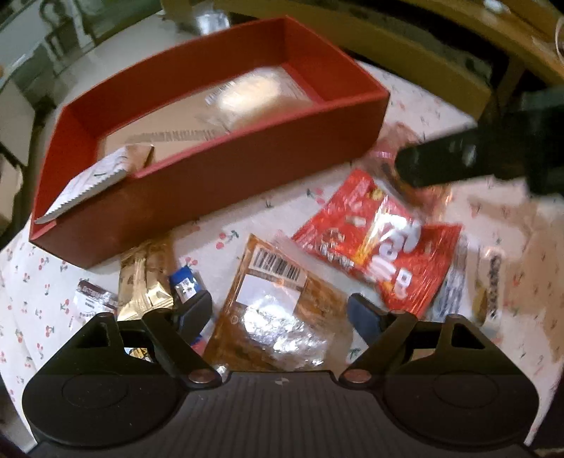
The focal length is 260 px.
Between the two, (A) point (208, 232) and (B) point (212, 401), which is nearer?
(B) point (212, 401)

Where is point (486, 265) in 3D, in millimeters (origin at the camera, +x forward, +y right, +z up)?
(153, 152, -21)

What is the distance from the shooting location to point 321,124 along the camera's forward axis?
0.159 meters

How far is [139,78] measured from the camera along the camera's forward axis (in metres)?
0.223

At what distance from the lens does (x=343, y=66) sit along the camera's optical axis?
0.186 m

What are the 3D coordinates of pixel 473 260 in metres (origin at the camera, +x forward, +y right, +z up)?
(0.156, 0.139, -0.017)

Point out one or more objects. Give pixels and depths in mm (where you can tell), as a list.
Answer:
- orange snack packet [279,314]
- red box [226,176]: 169 mm

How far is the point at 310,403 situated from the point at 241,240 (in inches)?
5.83

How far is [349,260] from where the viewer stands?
0.163m

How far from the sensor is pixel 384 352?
7.1cm

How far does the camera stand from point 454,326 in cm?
7.8

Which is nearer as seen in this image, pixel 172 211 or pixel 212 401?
pixel 212 401

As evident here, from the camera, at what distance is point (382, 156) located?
0.579ft

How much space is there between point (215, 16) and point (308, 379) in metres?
1.007

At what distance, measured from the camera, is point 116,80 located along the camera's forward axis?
21.0 centimetres

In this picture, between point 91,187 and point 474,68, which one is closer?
point 91,187

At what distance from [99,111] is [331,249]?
0.985ft

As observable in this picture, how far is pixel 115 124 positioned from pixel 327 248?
0.957ft
